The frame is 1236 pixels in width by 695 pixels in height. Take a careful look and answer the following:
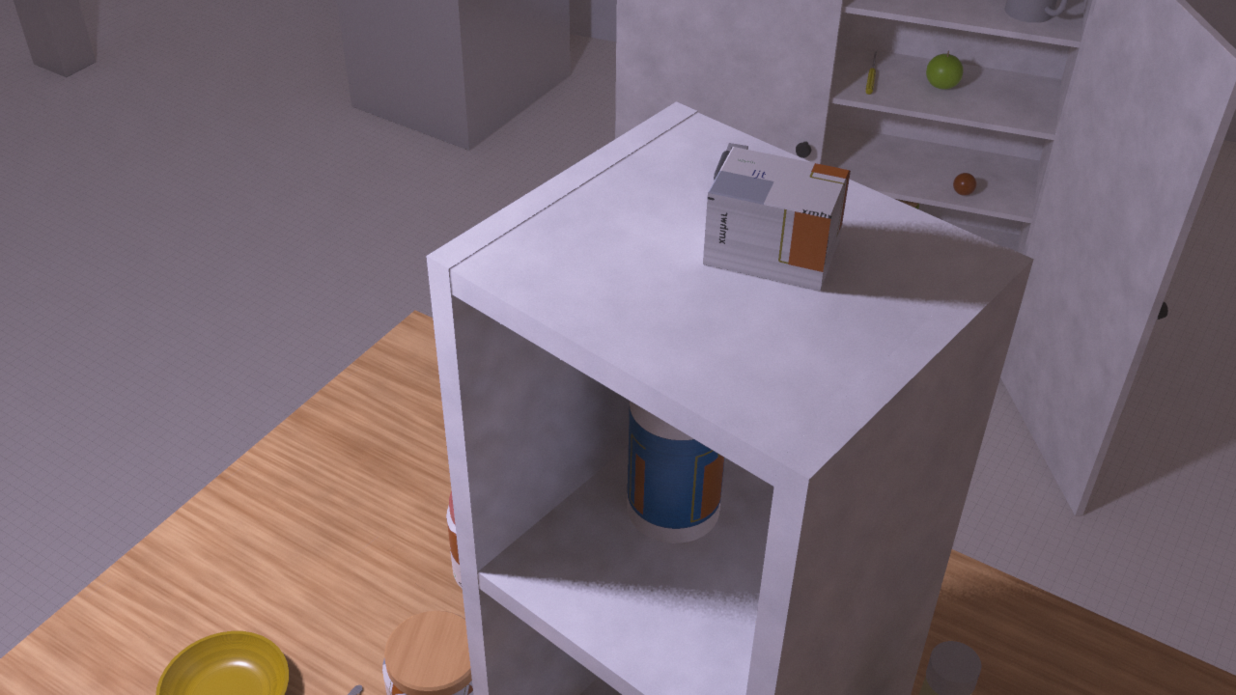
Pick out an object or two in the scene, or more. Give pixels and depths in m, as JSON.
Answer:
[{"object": "box", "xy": [774, 217], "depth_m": 0.659}]

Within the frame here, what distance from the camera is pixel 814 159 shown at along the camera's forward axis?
2254 millimetres

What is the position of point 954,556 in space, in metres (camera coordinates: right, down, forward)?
(0.319, 0.198, 1.221)

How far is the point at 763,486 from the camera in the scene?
3.013 ft

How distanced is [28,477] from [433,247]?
0.906 m

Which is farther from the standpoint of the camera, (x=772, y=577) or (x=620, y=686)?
(x=620, y=686)

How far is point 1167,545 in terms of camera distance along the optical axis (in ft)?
6.944

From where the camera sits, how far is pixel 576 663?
41.30 inches

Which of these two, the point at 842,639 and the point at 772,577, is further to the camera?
the point at 842,639

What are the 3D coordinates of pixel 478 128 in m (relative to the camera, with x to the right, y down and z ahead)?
(-0.322, -0.505, 2.977)

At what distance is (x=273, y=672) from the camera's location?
1102 millimetres

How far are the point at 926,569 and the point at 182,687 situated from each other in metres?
0.642

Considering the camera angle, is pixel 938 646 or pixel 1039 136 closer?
pixel 938 646

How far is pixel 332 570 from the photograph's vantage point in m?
1.199

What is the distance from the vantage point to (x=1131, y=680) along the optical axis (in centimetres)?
112.0

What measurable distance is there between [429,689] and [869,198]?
510mm

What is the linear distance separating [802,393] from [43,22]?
9.889 feet

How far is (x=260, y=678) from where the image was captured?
110.5cm
